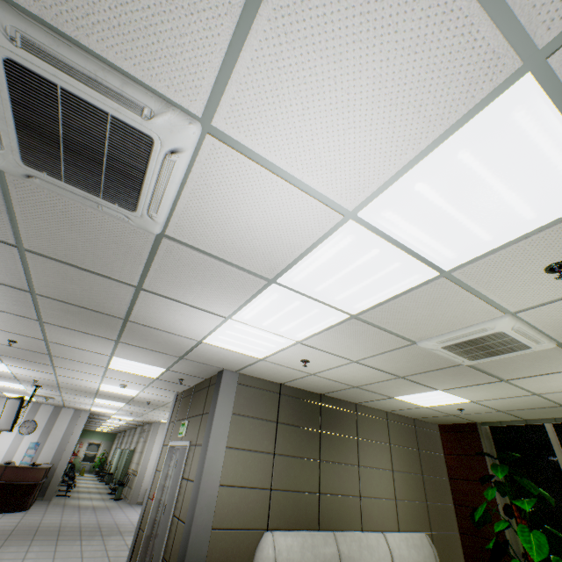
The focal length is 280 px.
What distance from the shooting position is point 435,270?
7.25 ft

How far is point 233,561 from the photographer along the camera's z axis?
3934mm

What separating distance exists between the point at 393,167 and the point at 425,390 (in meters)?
4.70

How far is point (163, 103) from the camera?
52.8 inches

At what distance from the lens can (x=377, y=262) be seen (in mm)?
2178

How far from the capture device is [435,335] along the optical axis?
314 centimetres

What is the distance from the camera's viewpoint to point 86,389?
8.20 m

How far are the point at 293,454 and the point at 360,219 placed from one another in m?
4.77

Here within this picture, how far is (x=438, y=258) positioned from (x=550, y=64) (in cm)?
120

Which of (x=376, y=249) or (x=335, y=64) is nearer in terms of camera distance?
(x=335, y=64)

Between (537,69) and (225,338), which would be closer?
(537,69)

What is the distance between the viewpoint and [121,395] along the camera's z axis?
8.52m

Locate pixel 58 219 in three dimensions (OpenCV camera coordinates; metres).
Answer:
(-1.68, -0.46, 2.12)

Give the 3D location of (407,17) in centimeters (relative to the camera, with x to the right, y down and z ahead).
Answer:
(46, -96, 102)

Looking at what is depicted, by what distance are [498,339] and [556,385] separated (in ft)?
7.59

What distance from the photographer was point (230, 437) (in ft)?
15.1

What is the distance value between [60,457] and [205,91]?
1627 cm

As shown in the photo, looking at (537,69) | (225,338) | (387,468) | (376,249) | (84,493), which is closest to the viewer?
(537,69)

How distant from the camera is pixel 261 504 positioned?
14.5 feet

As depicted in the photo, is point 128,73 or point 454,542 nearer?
point 128,73

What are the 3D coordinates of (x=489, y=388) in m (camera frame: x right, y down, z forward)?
(3.36, 1.73, 4.52)

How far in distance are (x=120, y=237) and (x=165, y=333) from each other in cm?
198

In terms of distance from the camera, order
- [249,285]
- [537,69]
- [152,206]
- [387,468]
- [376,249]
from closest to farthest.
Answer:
[537,69] → [152,206] → [376,249] → [249,285] → [387,468]
